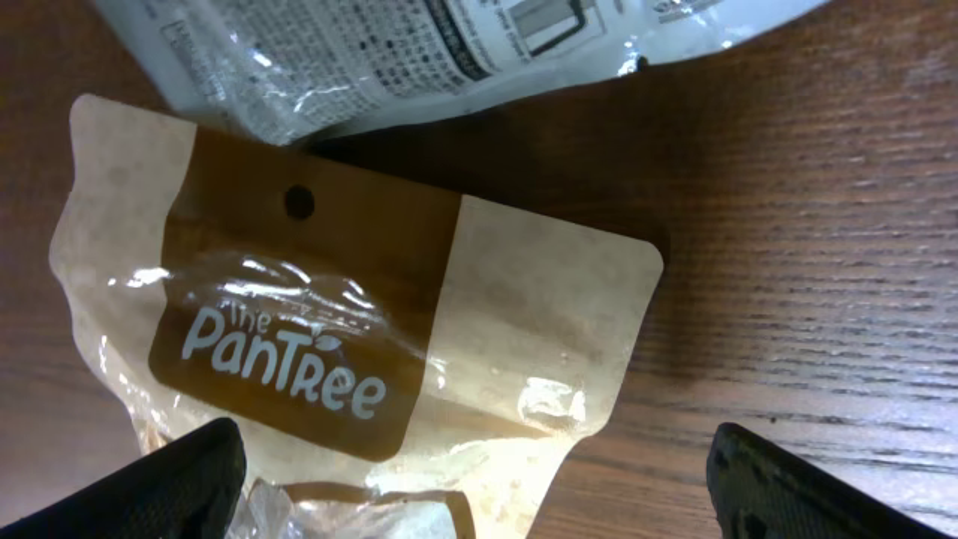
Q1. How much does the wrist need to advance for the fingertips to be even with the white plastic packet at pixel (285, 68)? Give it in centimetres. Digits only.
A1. 3.7

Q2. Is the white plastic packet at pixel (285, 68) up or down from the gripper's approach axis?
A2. up

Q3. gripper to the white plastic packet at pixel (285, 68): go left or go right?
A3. left

